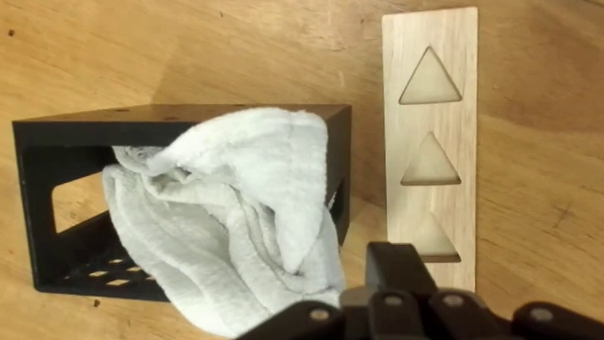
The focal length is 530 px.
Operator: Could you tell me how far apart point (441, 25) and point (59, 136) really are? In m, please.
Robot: 0.209m.
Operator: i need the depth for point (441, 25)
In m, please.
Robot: 0.305m.
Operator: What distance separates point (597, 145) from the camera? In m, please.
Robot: 0.314m.
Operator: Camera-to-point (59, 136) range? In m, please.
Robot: 0.229m.
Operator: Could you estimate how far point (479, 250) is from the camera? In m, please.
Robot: 0.335m.
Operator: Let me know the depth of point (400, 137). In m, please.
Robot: 0.319m.
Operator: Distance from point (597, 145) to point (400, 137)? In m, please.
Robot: 0.113m.
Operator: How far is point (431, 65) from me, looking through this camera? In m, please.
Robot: 0.314m.
